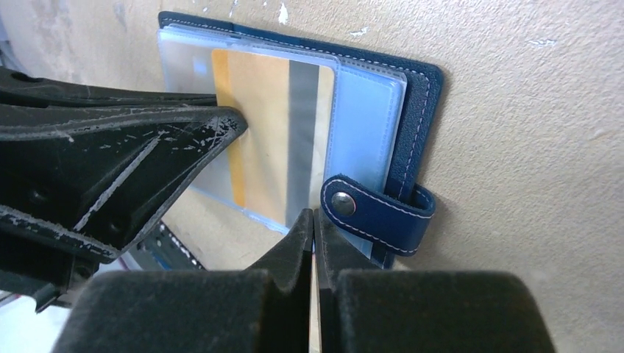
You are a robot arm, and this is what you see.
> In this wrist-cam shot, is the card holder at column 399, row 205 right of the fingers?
yes
